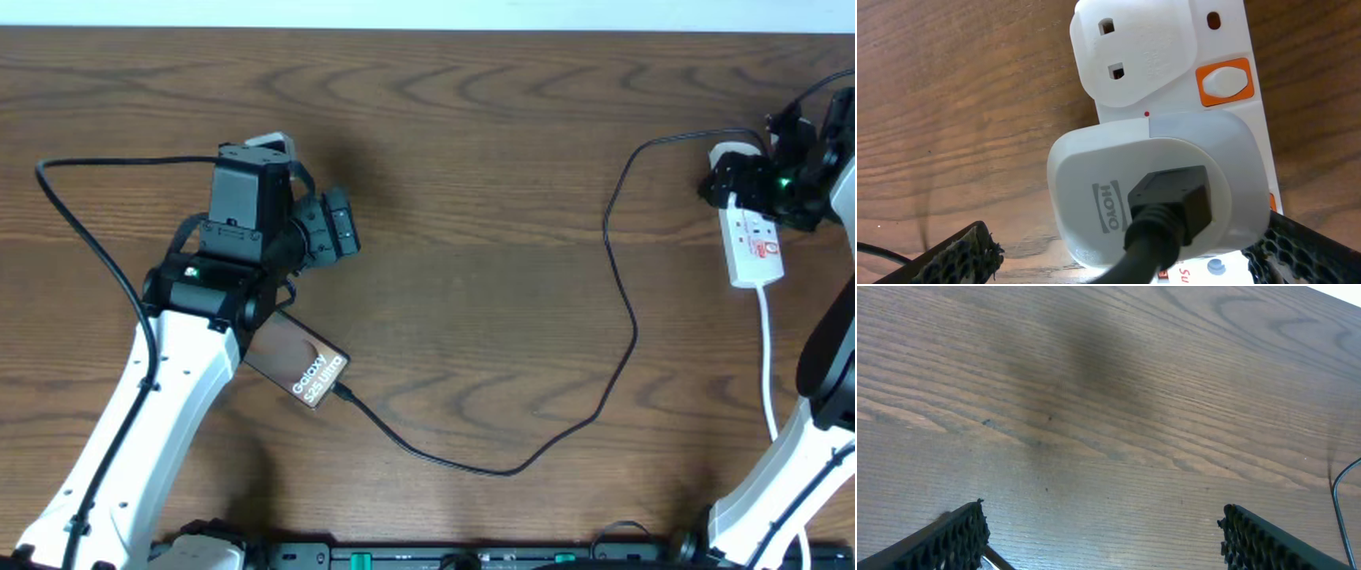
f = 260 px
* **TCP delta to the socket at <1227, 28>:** 1.8in right; 2.8in up; 1.4in forward.
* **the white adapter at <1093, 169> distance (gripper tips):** 1.2in.
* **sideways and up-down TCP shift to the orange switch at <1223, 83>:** 1.8in right; 2.0in up.
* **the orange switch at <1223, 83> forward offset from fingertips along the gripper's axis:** 1.1in.
